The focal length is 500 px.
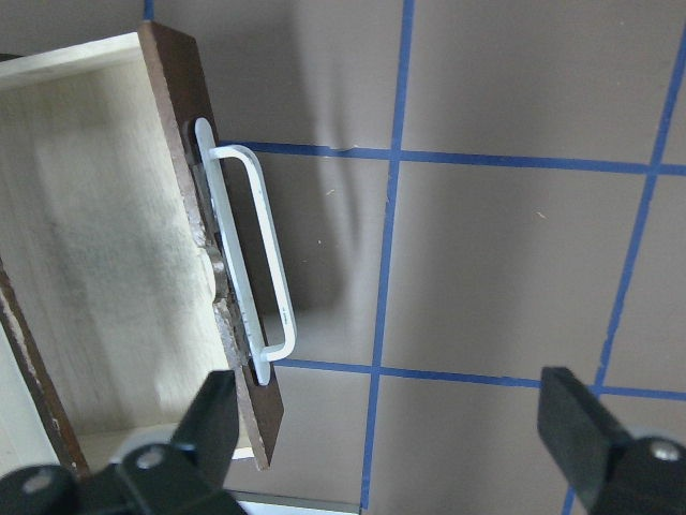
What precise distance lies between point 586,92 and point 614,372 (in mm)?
288

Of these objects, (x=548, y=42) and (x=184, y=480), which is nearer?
(x=184, y=480)

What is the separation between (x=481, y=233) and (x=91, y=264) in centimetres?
35.0

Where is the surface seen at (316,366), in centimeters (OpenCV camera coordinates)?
(-3.9, 12.2, 55.7)

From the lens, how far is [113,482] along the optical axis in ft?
0.312

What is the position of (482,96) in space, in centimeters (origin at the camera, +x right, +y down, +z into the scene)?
(11.9, -14.5, 45.5)

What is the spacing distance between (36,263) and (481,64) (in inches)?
16.21

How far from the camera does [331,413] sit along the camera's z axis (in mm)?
574

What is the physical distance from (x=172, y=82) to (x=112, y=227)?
14.2 cm

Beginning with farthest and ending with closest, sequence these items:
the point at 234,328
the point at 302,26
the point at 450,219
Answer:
the point at 450,219 → the point at 302,26 → the point at 234,328

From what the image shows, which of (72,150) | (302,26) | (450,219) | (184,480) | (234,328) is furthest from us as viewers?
(450,219)

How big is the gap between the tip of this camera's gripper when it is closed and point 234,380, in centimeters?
4.9

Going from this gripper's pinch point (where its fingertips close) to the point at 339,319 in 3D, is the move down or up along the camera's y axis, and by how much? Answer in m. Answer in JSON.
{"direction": "down", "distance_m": 0.029}

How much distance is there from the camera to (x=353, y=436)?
580 mm

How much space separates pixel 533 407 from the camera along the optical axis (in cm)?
54.7

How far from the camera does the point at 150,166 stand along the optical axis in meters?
0.376

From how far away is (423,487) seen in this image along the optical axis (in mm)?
594

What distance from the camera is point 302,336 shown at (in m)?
0.547

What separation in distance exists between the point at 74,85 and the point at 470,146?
330 mm

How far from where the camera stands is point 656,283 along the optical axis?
49.3 cm

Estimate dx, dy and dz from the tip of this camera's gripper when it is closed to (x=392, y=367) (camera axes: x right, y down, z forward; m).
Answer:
(0.033, 0.083, 0.389)

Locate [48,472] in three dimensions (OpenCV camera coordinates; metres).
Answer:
(-0.057, 0.041, 0.093)

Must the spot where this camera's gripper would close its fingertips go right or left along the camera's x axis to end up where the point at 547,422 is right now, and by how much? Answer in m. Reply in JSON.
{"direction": "right", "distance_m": 0.042}

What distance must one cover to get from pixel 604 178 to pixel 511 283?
0.428ft

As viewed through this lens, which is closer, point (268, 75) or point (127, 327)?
point (127, 327)

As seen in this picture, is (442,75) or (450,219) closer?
(442,75)

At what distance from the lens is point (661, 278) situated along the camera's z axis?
1.608 ft
